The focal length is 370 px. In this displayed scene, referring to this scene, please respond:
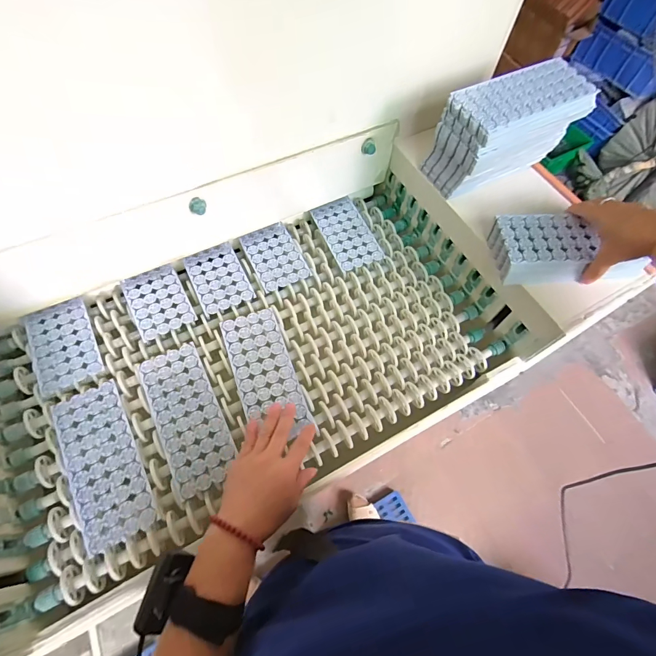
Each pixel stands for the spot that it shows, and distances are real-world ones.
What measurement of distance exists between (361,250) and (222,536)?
0.47 m

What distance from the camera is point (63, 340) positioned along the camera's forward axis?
1.802 ft

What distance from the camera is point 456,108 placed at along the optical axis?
1.628ft

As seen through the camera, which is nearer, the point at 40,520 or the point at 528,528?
the point at 40,520

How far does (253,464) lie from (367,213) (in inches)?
19.49

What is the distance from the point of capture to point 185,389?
20.65 inches

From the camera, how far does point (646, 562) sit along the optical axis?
1214 mm

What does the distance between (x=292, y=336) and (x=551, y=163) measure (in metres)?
2.19

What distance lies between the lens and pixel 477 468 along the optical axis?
1457 millimetres

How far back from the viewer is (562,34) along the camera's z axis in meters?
1.92

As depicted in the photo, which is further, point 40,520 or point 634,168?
point 634,168

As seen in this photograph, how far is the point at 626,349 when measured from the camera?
5.376ft

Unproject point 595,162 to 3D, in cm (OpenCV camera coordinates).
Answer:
(144.1, -89.0, 201.6)

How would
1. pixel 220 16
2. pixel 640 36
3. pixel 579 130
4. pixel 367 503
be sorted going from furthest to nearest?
pixel 579 130 → pixel 640 36 → pixel 367 503 → pixel 220 16

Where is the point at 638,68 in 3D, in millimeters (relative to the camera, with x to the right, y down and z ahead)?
(1506, -1258, 1815)

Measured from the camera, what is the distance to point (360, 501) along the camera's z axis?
1.27m

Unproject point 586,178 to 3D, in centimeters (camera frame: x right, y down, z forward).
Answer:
(137.9, -79.7, 199.9)

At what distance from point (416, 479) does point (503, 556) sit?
15.36 inches

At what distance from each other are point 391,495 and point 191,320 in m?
1.07

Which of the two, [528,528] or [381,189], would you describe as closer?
[381,189]

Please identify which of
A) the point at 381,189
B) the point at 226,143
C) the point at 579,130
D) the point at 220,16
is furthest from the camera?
the point at 579,130

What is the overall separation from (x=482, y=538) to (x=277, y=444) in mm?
1214

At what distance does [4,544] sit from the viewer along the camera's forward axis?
425mm
